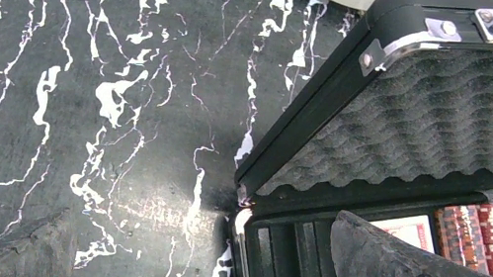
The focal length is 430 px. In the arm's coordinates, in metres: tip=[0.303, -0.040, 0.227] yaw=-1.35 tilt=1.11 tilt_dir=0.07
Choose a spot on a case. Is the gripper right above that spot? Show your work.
Case: pixel (465, 89)
Spot straight below the gripper: (132, 241)
Error right in the picture ≈ 0.159 m
Error up in the picture ≈ 0.077 m
Picture right, in the arm's axes = (cos(yaw), sin(yaw)) = (cos(-1.35), sin(-1.35)) = (0.219, -0.976)
Picture up, in the arm's axes = (-sin(yaw), cos(yaw)) = (0.976, 0.219)
Move = error right · picture right + error up · picture up = 0.159 · (0.219, -0.976) + 0.077 · (0.976, 0.219) = (0.110, -0.138) m
Goal = tip + move = (0.303, -0.040) + (0.110, -0.138) = (0.413, -0.178) m
Length of the move = √(0.110² + (-0.138)²) = 0.176 m
Lined up (within 0.02 m)? 0.176 ≥ 0.02, so no
